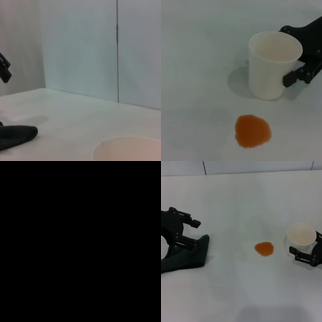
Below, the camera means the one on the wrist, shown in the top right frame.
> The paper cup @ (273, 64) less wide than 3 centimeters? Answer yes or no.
No
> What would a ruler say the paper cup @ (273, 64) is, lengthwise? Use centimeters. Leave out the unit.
9.9
